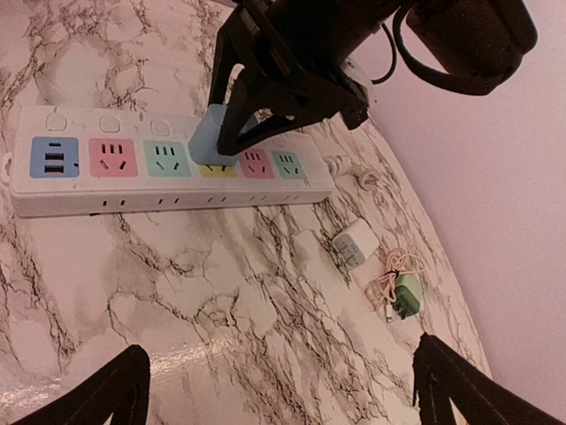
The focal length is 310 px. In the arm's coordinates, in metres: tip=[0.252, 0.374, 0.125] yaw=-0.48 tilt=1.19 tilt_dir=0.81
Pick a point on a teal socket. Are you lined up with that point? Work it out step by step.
Teal socket: at (165, 157)
Spot straight below the gripper: (175, 380)
Offset right in the image ≈ -0.043 m
Offset up in the image ≈ 0.148 m
Image right, in the arm's axes = (cos(yaw), sin(yaw)) = (cos(-0.48), sin(-0.48)) = (0.887, -0.462)
Image up, in the arm's axes = (-sin(yaw), cos(yaw)) = (0.462, 0.887)
Move = offset right * image right + offset up * image up = -0.043 * (0.887, -0.462) + 0.148 * (0.462, 0.887) = (0.030, 0.151) m
Goal = tip + move = (0.252, 0.374) + (0.030, 0.151) = (0.282, 0.525) m
Distance to move = sqrt(0.030^2 + 0.151^2) = 0.154 m
Lined up (within 0.02 m)? 0.154 >= 0.02, so no
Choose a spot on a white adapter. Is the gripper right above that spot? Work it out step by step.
White adapter: at (356, 243)
Spot straight below the gripper: (175, 380)
Offset right in the image ≈ 0.163 m
Offset up in the image ≈ 0.144 m
Image right, in the arm's axes = (cos(yaw), sin(yaw)) = (cos(-0.48), sin(-0.48)) = (0.887, -0.462)
Image up, in the arm's axes = (-sin(yaw), cos(yaw)) = (0.462, 0.887)
Move = offset right * image right + offset up * image up = 0.163 * (0.887, -0.462) + 0.144 * (0.462, 0.887) = (0.211, 0.052) m
Goal = tip + move = (0.252, 0.374) + (0.211, 0.052) = (0.463, 0.426) m
Distance to move = sqrt(0.211^2 + 0.052^2) = 0.217 m
Lined up (within 0.02 m)? 0.217 >= 0.02, so no
